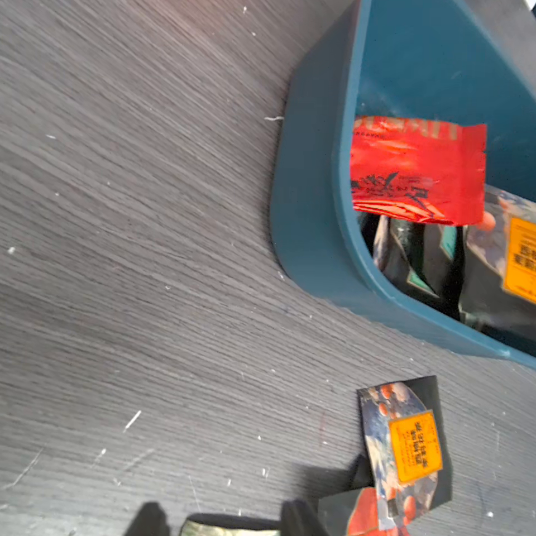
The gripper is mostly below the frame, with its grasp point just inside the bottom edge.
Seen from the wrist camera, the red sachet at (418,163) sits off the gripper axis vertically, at 6.6 cm up.
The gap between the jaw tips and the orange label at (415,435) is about 20.6 cm.
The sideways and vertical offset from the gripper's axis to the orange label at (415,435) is 13.4 cm right and 9.2 cm down.
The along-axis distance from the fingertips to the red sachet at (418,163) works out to 14.9 cm.
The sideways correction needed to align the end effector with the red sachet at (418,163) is 10.8 cm right.
